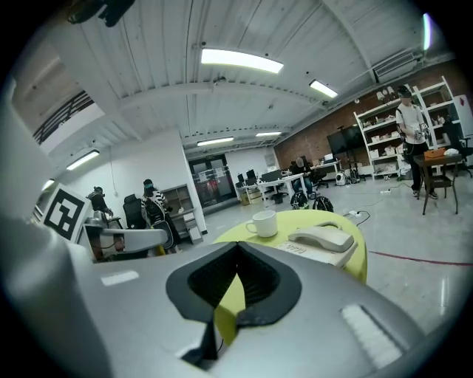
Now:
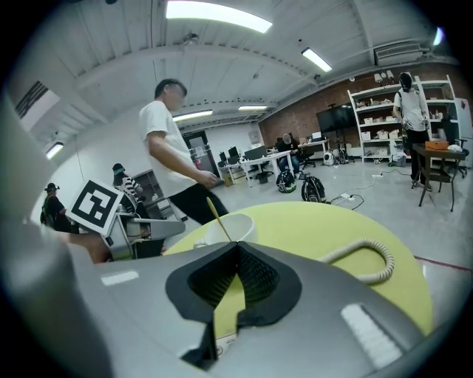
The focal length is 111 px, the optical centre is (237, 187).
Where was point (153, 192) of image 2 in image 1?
[180, 205]
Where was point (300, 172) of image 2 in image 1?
[313, 193]
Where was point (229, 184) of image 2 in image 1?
[246, 204]
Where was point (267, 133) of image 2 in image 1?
[282, 156]
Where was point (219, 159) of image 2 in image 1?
[236, 180]
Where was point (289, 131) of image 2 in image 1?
[302, 154]
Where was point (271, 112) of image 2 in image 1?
[285, 137]
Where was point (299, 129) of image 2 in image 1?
[312, 152]
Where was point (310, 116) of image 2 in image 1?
[321, 139]
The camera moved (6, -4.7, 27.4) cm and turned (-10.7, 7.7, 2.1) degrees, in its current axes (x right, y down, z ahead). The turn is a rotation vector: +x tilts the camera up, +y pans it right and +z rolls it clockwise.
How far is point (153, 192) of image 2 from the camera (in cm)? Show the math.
In image 1: (180, 205)
Lens distortion: too large to triangulate
Depth by eye ≈ 180.9 cm
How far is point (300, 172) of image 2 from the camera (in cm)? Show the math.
In image 1: (313, 193)
Lens distortion: too large to triangulate
Depth by eye ≈ 260.4 cm
